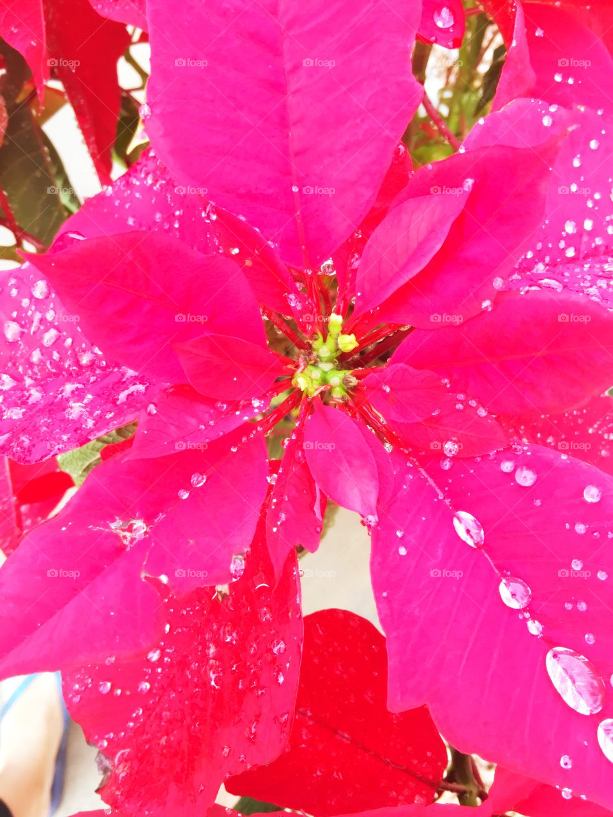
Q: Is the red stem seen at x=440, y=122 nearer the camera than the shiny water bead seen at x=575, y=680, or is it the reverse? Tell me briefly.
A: The shiny water bead.
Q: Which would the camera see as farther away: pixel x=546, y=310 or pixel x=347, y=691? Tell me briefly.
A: Pixel x=347, y=691 lies farther out.
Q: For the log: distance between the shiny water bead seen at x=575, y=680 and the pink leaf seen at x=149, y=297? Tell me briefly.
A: Close to 9.1 centimeters.
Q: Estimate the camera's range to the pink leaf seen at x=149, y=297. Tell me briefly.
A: I'd estimate 14.4 centimeters.
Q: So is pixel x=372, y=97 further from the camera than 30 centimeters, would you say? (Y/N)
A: N
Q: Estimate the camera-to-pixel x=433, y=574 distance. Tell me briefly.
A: 15.3 centimeters or so.
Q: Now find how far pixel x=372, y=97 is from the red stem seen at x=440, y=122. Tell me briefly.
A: Estimated: 5.3 centimeters.
